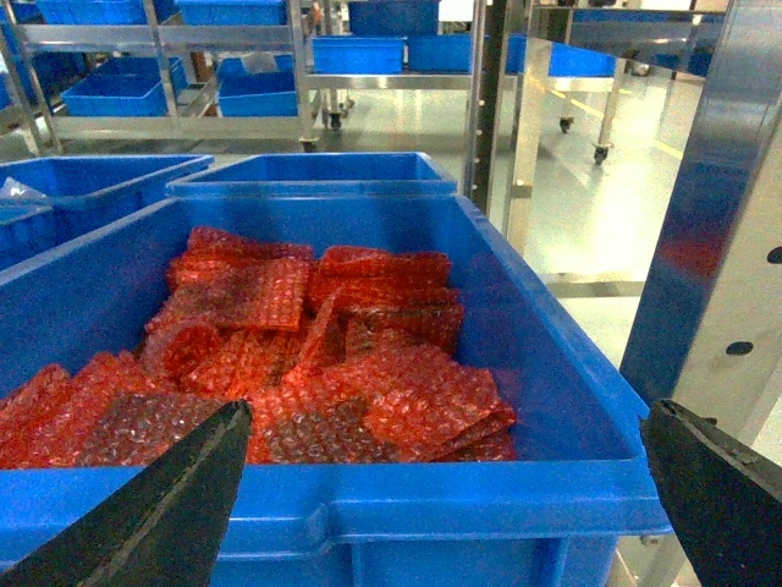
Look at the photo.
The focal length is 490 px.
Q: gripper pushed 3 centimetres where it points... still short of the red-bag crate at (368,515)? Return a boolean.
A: False
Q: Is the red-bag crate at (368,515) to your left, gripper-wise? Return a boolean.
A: True
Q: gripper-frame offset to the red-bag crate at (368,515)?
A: 1.8 centimetres to the left, then 5.2 centimetres down, then 1.4 centimetres forward
